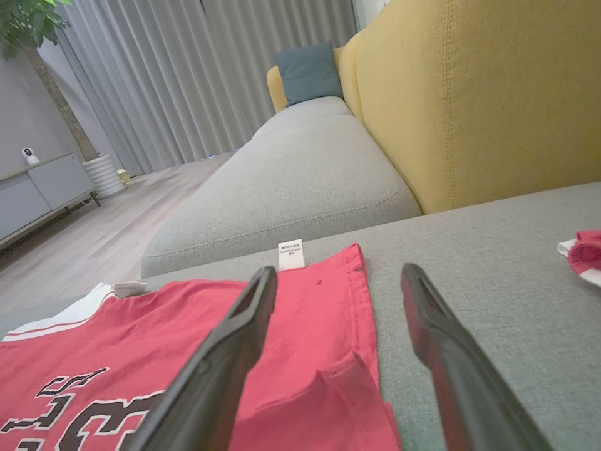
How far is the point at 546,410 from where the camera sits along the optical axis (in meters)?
0.131

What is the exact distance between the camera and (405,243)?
12.15 inches

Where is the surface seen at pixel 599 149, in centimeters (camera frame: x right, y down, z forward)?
(43.7, -11.4, 40.5)

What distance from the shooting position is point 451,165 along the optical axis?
1.513ft

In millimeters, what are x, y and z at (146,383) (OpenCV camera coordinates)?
(-113, 116, 227)

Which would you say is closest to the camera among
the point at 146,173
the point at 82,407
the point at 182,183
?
the point at 82,407

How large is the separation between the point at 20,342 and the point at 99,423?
0.700 feet

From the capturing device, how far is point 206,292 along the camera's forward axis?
0.982ft

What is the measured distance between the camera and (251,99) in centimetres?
357.6

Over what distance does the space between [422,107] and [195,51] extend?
11.723ft

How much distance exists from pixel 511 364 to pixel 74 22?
444.5 centimetres

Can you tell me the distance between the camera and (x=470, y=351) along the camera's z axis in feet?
0.213

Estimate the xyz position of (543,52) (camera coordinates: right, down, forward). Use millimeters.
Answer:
(304, -220, 365)

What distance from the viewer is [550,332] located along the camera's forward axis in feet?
0.546

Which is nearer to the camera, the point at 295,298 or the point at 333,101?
the point at 295,298

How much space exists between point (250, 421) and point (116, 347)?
191 millimetres

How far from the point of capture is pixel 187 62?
135.96 inches

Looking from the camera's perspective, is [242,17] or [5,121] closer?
[5,121]

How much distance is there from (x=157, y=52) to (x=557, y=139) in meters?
3.887

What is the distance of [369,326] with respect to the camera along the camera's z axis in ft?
0.683

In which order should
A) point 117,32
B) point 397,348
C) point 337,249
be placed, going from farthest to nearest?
point 117,32, point 337,249, point 397,348

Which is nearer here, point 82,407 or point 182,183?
point 82,407

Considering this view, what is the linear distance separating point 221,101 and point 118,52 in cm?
108.1
